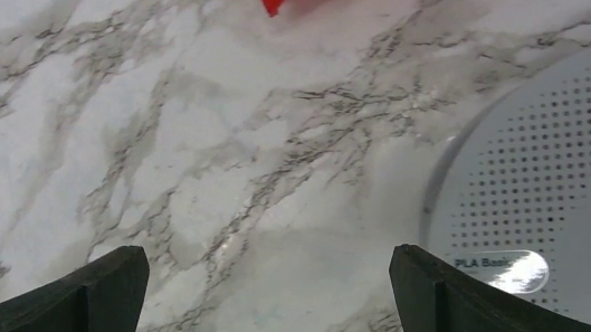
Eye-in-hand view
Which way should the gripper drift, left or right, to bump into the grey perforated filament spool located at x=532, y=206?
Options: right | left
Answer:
right
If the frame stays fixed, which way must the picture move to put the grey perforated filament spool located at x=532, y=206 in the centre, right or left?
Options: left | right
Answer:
left
